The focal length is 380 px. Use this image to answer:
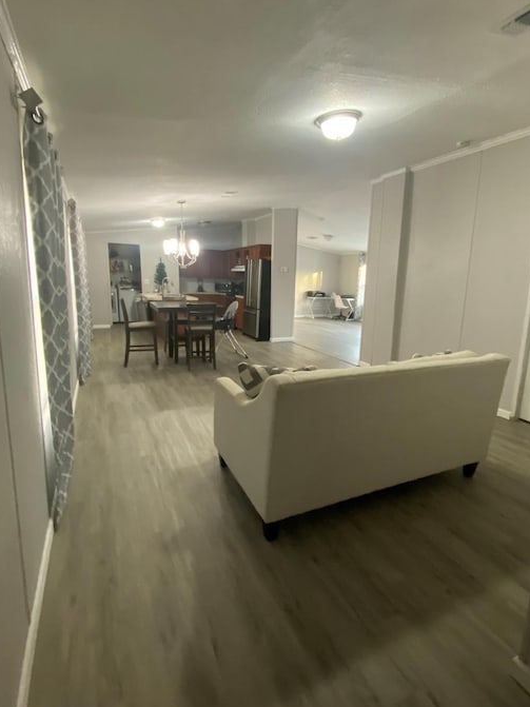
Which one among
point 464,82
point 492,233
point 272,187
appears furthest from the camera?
point 272,187

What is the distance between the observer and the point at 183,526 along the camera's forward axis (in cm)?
210

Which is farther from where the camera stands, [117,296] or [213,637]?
[117,296]

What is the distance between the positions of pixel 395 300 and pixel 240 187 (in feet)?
8.18

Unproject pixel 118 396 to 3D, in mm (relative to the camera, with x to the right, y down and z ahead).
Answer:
(-1549, 453, 4093)

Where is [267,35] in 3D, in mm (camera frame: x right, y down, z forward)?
(12, -1468, 1703)

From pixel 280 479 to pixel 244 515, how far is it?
0.48 metres

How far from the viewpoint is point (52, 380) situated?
2.01 m

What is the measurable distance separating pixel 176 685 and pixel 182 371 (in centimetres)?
389

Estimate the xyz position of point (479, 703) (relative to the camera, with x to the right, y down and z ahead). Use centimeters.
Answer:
(71, 115, 124)

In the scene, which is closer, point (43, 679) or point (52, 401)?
point (43, 679)

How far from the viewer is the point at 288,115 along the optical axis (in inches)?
103

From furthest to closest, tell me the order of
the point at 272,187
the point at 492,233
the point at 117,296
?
the point at 117,296, the point at 272,187, the point at 492,233

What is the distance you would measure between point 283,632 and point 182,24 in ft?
8.40

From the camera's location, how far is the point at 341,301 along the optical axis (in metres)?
11.2

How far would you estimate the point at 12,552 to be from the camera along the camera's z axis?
125 centimetres

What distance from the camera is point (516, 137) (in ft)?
10.5

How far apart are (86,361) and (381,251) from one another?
154 inches

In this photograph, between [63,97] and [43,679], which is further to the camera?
[63,97]

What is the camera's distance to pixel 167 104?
7.92 feet

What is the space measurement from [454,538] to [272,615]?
41.8 inches

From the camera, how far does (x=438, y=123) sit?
2880 mm

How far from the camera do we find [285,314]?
7227 mm
